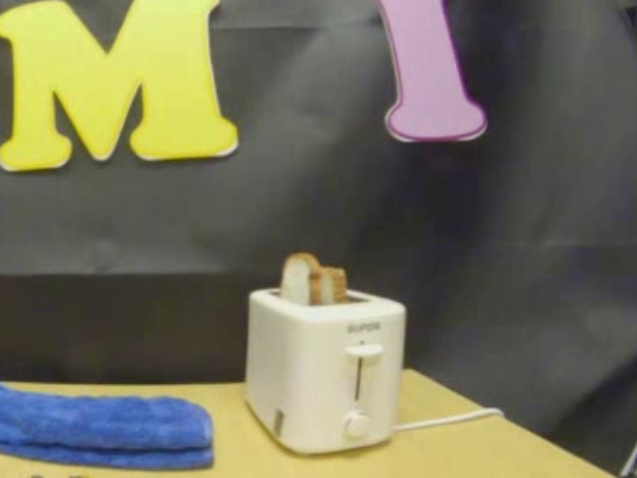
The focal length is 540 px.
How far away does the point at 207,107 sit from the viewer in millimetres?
708

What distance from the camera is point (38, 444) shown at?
432 mm

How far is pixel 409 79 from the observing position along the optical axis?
0.71 metres

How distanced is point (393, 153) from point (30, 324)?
22.64 inches

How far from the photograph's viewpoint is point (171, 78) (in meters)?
0.71

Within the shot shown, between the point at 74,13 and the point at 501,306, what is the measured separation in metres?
0.81

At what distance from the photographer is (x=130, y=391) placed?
658 millimetres

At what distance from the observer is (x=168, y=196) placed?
69.0 centimetres

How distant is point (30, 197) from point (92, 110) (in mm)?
172

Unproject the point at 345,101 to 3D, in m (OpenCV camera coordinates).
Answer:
(0.050, -0.210, 0.718)

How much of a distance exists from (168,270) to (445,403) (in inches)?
16.44

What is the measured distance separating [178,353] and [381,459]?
344mm

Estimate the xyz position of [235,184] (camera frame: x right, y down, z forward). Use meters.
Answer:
(-0.110, -0.082, 0.703)

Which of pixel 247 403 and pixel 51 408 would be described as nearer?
pixel 51 408

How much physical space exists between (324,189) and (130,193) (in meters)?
0.27

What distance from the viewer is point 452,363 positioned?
0.75 m

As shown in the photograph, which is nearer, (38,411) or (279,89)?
(38,411)

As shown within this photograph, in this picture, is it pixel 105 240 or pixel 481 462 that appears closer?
pixel 481 462

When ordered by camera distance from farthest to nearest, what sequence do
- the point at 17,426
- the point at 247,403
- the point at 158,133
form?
the point at 158,133 > the point at 247,403 > the point at 17,426

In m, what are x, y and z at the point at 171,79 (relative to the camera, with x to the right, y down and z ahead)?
(-0.195, -0.260, 0.706)

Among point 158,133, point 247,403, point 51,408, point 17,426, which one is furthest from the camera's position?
point 158,133

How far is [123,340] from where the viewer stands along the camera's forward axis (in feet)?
2.21

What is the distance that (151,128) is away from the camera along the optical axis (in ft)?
2.28
